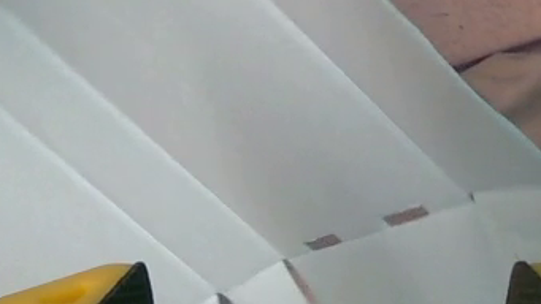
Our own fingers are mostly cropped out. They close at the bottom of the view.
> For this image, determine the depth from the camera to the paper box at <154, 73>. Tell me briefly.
Estimated at 21.8 cm.
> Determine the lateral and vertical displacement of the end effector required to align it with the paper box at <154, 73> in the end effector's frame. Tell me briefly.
Move 6.0 cm left and 2.7 cm down.
